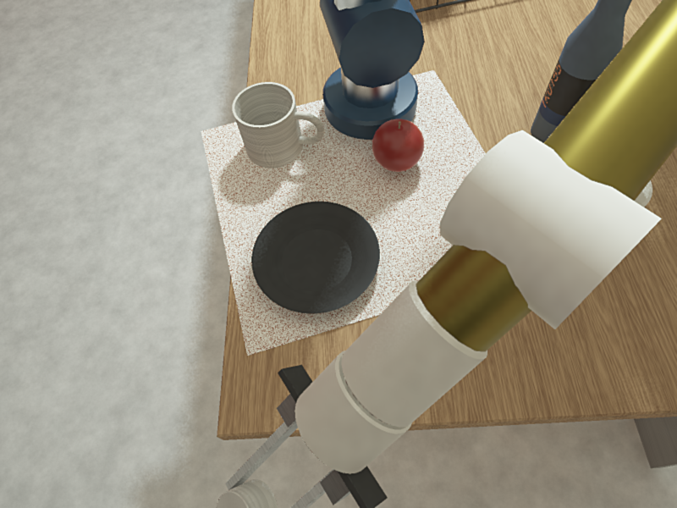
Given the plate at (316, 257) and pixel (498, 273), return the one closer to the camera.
Pixel (498, 273).
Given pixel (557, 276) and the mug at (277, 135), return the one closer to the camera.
Pixel (557, 276).
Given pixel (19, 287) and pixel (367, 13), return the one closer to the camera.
Pixel (367, 13).
